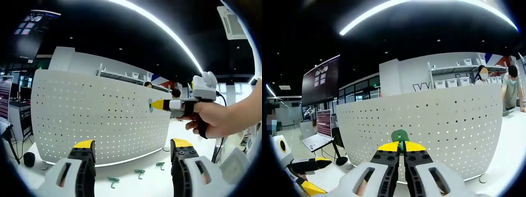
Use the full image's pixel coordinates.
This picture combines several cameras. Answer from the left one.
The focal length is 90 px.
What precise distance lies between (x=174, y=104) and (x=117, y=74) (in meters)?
2.44

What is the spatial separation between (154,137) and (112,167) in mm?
280

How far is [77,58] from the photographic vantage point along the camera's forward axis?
86.53 inches

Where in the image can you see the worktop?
(135,187)

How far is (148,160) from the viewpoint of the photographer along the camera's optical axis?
14.50 inches

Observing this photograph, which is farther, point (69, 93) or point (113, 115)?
point (113, 115)

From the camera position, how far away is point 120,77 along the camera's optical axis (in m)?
2.67

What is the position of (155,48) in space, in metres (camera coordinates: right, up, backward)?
(0.721, 1.598, -2.285)

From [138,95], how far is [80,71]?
106.42 inches

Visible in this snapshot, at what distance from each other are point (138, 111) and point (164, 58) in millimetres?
3057

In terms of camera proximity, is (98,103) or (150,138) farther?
(150,138)

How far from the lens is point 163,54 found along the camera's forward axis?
8.326ft

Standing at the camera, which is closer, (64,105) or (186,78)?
(64,105)

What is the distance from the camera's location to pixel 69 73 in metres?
0.23

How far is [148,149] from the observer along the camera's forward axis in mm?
425

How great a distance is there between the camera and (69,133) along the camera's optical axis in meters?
0.23

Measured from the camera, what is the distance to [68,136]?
22.3 centimetres

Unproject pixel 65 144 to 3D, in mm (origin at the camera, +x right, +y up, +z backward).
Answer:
(-240, -159, -212)

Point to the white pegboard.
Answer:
[98, 119]
